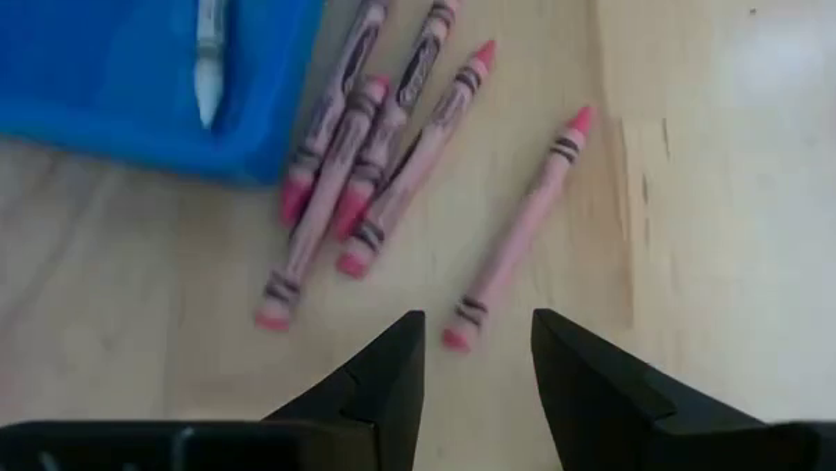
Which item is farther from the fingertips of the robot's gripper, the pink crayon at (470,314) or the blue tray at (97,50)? the blue tray
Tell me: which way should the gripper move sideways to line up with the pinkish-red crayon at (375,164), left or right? left
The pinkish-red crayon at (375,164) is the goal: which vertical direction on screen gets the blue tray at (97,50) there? down
